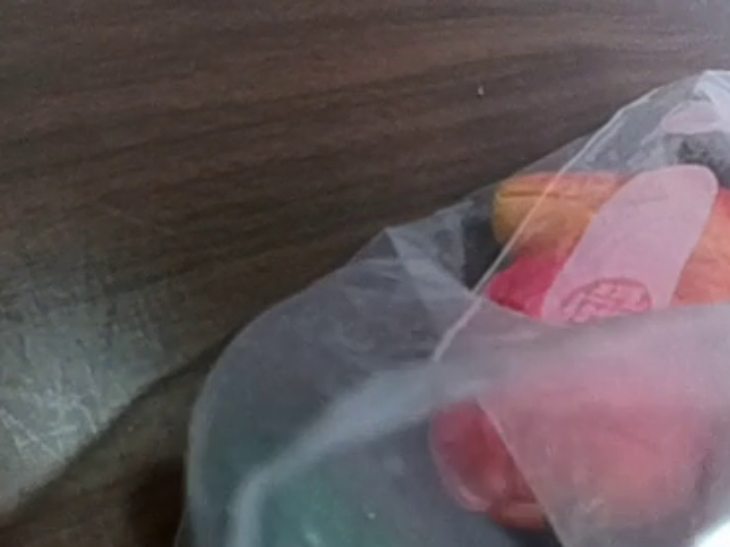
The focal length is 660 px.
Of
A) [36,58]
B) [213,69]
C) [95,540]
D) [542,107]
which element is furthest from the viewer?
[542,107]

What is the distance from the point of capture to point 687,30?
34.2 cm

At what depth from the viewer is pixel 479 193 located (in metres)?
0.20

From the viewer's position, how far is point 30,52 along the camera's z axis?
0.436ft

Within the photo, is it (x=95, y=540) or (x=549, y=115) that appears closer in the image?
(x=95, y=540)

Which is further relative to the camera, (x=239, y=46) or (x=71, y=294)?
(x=239, y=46)

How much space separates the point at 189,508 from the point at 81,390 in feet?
0.10

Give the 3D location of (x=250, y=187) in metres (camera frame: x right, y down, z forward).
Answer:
(-0.027, -0.020, 0.154)

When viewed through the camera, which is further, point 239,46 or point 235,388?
point 239,46

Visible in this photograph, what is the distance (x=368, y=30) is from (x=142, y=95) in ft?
0.25

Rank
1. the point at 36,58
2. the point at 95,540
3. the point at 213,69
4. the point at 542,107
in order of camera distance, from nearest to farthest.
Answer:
the point at 95,540 → the point at 36,58 → the point at 213,69 → the point at 542,107

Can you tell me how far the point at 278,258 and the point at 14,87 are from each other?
7.3 centimetres

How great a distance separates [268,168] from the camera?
15.9 centimetres

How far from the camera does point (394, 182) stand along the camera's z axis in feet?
0.59

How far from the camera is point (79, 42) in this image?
140 millimetres

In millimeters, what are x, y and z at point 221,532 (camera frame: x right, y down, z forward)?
(-29, 51, 123)

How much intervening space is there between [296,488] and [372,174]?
86 mm

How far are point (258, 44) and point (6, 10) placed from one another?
0.216 ft

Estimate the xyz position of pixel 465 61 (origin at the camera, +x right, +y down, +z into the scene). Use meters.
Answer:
(0.033, -0.071, 0.212)

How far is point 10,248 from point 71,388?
3.1 centimetres

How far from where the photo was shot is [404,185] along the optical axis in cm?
18.0

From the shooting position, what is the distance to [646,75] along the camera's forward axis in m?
0.29

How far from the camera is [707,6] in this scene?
38.2 centimetres
